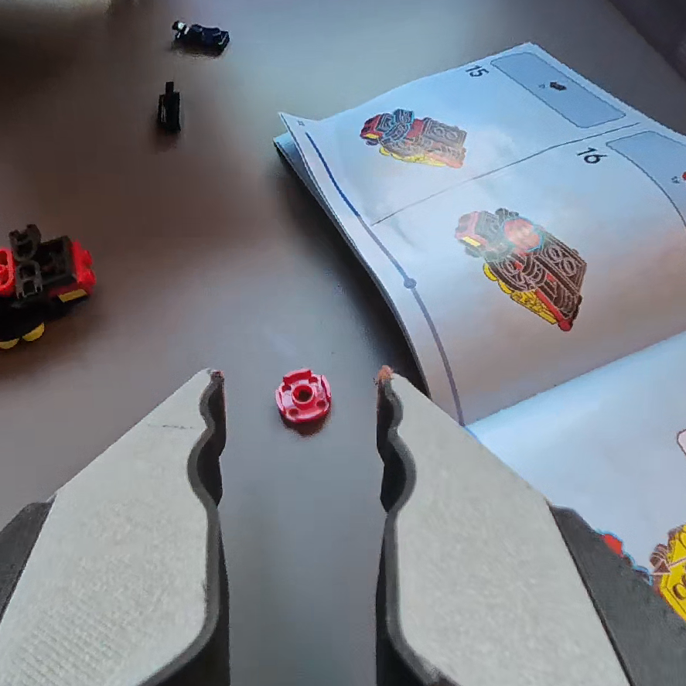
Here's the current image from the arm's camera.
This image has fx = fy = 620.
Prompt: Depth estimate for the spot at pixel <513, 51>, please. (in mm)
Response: About 252 millimeters from the camera.

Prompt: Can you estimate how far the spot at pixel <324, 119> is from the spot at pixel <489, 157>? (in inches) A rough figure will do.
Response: ~3 inches

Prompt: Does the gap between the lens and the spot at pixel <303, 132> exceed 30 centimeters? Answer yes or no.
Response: no

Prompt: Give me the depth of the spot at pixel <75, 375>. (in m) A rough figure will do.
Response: Close to 0.19 meters.

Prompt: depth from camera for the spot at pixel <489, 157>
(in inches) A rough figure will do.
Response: Around 8 inches.

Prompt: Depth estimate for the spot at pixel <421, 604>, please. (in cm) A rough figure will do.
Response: The camera is 7 centimeters from the spot at pixel <421, 604>.

